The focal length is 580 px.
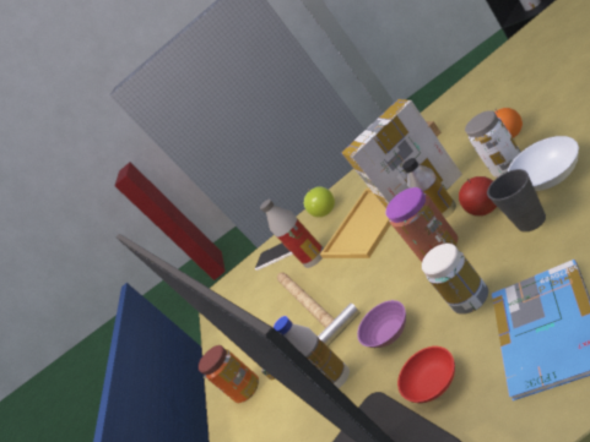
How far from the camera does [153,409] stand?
4.170 ft

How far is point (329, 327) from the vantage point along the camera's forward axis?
109.6cm

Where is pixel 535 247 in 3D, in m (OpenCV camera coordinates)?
(0.390, 0.044, 0.924)

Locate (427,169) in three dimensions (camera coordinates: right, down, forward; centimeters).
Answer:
(25.9, -10.0, 112.2)

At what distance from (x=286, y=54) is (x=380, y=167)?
1.265 meters

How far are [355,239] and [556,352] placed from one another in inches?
24.62

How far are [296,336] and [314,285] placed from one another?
1.141ft

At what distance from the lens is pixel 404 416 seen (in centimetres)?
84.0

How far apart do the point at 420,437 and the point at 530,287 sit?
27.7cm

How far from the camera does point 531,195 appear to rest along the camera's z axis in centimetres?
92.3

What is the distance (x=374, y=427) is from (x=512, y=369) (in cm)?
39.9

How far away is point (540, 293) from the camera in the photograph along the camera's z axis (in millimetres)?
836

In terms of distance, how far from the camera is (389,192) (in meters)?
1.181

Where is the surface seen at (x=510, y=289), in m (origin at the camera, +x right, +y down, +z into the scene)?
(0.333, 0.106, 0.880)

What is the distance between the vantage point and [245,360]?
1259 mm

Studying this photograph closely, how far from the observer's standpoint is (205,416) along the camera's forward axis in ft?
4.734

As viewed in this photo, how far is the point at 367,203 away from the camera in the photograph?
1408mm
